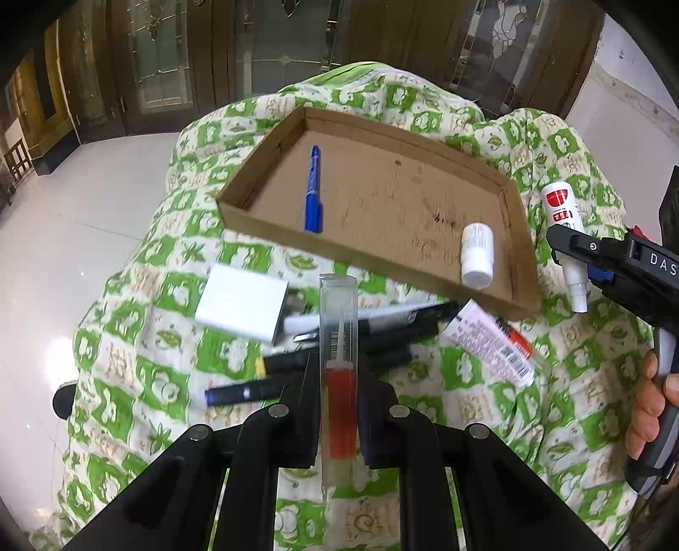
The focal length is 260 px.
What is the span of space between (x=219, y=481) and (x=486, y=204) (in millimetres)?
374

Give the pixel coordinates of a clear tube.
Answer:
(338, 339)

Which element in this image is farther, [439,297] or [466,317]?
[439,297]

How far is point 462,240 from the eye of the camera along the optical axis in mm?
233

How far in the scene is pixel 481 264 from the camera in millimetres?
205

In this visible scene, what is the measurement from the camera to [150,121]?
1058mm

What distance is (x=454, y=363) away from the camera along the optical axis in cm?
19.6

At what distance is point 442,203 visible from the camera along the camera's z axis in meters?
0.27

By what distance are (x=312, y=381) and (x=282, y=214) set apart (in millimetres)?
178

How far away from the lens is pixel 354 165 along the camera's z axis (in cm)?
27.9

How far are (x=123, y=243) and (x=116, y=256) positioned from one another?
58mm

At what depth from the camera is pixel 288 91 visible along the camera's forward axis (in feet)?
0.91

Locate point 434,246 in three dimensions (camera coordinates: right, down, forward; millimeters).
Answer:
(96, -43, 239)

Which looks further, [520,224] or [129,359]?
[520,224]

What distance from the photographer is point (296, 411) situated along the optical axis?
81 mm

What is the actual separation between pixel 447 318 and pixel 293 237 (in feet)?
0.46

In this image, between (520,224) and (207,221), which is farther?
(520,224)

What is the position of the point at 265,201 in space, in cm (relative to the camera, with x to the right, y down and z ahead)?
(-6.9, -8.7, 23.7)
